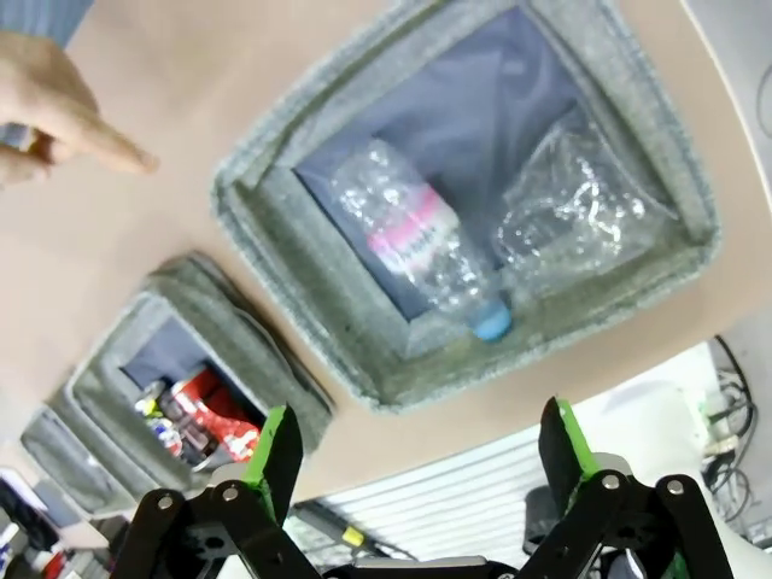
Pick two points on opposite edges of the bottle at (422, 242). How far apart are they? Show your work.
Actual span ≈ 17.1 cm
Endpoints: (348, 160), (506, 334)
Apparent span = √((506 - 348)² + (334 - 160)²) = 235 px
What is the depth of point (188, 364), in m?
0.47
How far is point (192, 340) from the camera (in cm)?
44.8
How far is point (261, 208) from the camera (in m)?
0.33
